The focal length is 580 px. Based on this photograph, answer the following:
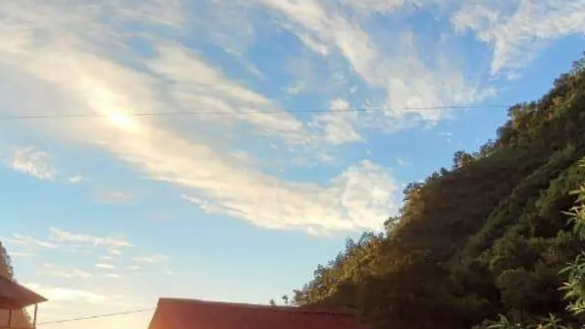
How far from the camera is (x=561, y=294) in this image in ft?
104

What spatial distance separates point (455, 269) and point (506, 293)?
4666 mm

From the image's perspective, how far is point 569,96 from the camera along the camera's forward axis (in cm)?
4960

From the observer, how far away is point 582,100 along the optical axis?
46.0m

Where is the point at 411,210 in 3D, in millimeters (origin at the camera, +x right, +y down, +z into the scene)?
(9544, 3823, 52719)

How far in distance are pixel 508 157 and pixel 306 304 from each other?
2067cm

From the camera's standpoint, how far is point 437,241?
46.9m

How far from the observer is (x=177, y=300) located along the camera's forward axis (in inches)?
823

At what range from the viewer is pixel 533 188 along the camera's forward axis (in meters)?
43.0

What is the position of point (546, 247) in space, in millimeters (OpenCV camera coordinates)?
(12858, 4238, 33893)

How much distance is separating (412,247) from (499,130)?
27.9 metres

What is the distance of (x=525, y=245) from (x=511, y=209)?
7374 mm

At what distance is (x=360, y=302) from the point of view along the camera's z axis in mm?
33341

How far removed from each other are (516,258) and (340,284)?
1057 cm

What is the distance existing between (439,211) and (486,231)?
811 centimetres

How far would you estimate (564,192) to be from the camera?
114 ft

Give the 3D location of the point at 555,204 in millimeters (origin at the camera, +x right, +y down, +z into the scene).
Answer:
(14358, 2161, 36474)

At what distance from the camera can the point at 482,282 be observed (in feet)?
117
